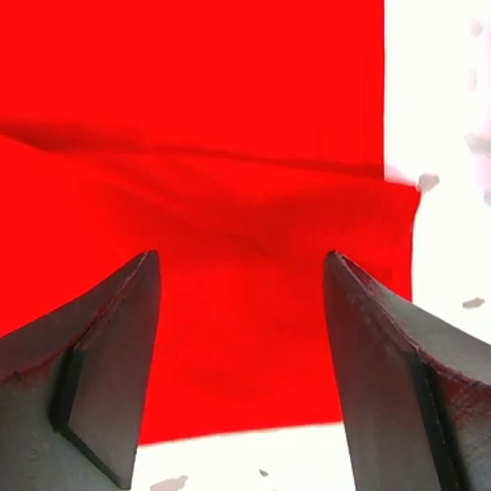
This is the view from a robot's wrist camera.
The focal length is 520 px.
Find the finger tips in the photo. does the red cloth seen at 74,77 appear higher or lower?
In the photo, the red cloth seen at 74,77 appears higher than the finger tips.
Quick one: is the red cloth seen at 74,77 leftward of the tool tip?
yep
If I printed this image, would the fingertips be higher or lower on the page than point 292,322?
In the image, the fingertips appear higher than point 292,322.
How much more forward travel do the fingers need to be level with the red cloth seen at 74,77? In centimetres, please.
About 8.5 centimetres, forward only.
